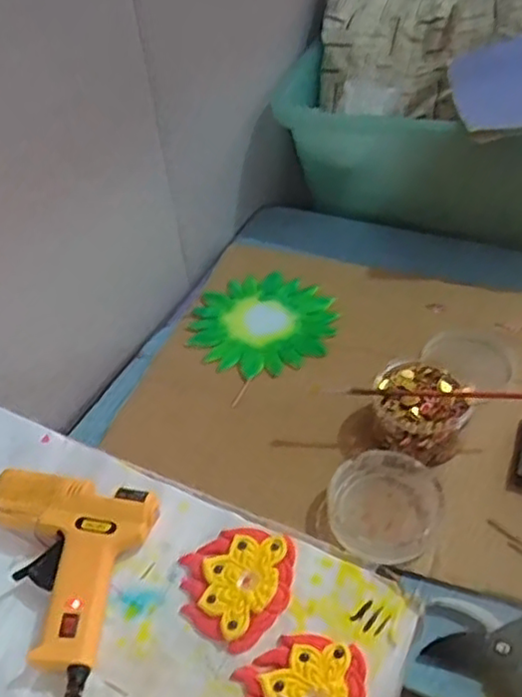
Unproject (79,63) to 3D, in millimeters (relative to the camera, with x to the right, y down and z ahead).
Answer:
(-168, -262, 643)

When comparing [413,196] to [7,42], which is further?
[413,196]

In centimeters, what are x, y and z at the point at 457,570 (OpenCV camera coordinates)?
(17.2, 19.5, 60.1)

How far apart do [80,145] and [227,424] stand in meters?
0.317

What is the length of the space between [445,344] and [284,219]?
0.342 metres

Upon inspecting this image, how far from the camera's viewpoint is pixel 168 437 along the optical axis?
0.735 meters

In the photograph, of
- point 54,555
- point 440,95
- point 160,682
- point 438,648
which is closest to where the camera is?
point 160,682

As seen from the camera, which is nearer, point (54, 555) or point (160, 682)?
point (160, 682)

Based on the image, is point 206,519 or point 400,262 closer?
point 206,519

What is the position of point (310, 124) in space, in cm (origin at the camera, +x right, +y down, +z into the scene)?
(6.7, -30.3, 94.4)

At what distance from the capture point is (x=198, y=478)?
71.7 cm

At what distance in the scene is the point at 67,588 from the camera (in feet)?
1.440

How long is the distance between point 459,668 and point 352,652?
7.30 inches

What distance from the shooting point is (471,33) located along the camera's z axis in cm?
93.0

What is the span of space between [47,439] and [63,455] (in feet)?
0.073

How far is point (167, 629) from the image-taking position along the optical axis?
1.440 feet

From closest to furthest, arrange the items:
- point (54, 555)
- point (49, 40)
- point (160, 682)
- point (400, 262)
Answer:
point (160, 682), point (54, 555), point (49, 40), point (400, 262)

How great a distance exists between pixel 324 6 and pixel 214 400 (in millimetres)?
584

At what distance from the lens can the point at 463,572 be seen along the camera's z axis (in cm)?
59.9

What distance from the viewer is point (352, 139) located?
0.928 metres

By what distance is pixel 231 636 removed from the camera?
424mm

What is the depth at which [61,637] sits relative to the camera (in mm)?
419

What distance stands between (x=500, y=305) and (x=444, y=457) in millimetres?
236
